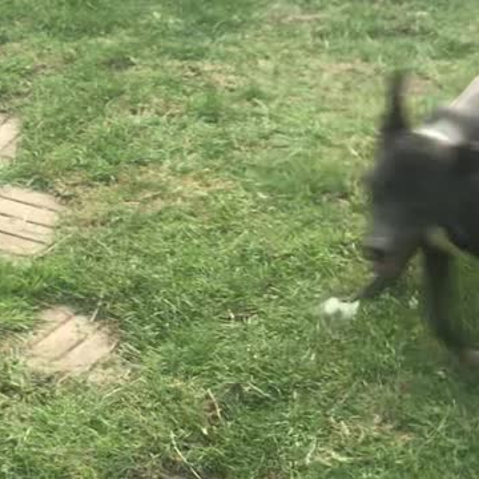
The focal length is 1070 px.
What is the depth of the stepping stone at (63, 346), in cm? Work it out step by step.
Edge pixels: (23, 345), (116, 345)
Physical span ~ 33.2 cm
Apparent span = 116 - 23 = 93 px
Depth = focal length * physical span / apparent span = 1070 * 33.2 / 93 = 382.0 cm
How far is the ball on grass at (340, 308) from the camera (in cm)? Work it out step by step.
Edge pixels: (320, 305), (358, 310)
Physical span ~ 14.2 cm
Apparent span = sqrt((358 - 320)**2 + (310 - 305)**2) = 38 px
Depth = focal length * physical span / apparent span = 1070 * 14.2 / 38 = 399.8 cm
